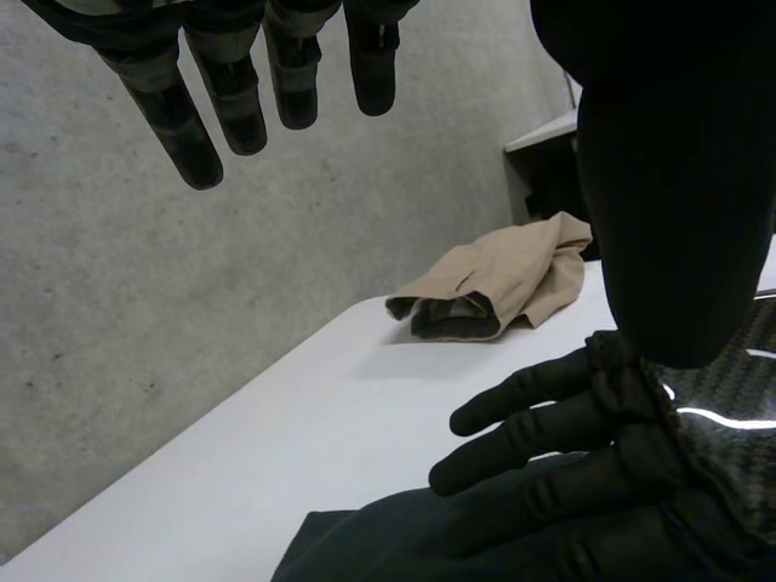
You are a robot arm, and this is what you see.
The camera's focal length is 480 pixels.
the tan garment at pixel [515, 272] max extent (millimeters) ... 259
